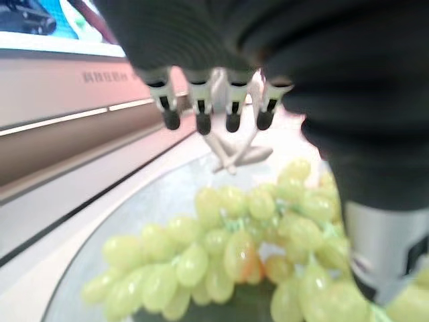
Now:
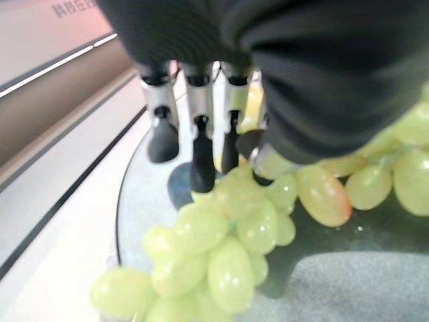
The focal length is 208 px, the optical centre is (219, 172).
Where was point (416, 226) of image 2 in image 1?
out of view
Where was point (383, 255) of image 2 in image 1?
out of view
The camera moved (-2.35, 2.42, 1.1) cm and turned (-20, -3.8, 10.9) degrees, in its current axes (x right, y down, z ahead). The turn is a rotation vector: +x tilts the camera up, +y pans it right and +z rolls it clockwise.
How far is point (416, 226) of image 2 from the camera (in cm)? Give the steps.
Same point in image 1: out of view, so can't triangulate
Depth ≈ 12.7 cm
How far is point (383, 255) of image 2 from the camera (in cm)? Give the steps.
Same point in image 1: out of view, so can't triangulate
Depth ≈ 12.1 cm
